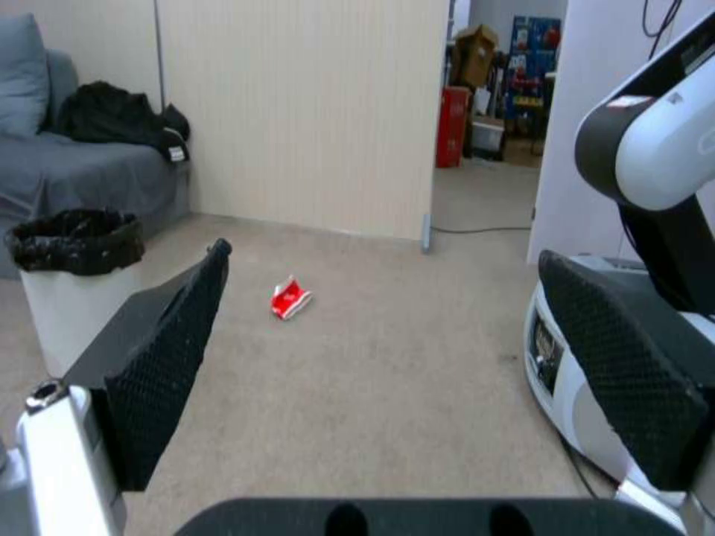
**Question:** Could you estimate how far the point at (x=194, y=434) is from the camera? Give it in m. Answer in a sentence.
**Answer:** It's about 0.73 m away.

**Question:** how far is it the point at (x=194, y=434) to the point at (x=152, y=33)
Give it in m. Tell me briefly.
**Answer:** About 1.59 m, straight-line.

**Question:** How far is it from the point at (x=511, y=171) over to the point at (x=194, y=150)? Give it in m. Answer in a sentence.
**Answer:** That's roughly 3.28 m.

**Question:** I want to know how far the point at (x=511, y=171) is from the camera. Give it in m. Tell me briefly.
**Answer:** 3.96 m.

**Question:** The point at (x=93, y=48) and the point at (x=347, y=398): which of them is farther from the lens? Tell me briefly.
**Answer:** Looks like the point at (x=93, y=48).

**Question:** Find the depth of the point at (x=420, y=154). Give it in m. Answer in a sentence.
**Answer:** Its depth is about 1.71 m.

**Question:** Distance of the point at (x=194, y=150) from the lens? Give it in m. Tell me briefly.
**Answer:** 1.82 m.

